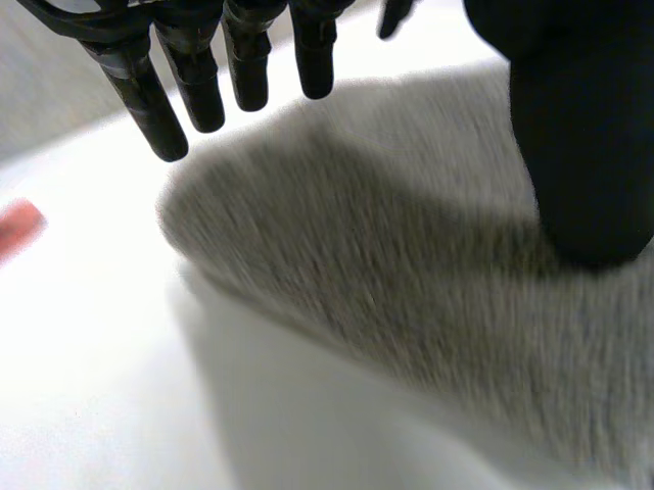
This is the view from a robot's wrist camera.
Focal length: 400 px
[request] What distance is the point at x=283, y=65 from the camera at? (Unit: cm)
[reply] It's 55.7 centimetres away.
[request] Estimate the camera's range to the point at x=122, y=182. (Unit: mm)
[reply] About 359 millimetres from the camera.
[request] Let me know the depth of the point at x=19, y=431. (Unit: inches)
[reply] Depth: 6.4 inches.
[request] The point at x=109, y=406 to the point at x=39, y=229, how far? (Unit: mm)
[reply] Around 226 millimetres, point to point.
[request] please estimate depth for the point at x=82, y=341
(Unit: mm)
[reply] Depth: 197 millimetres.
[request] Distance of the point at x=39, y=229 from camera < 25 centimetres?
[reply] nope
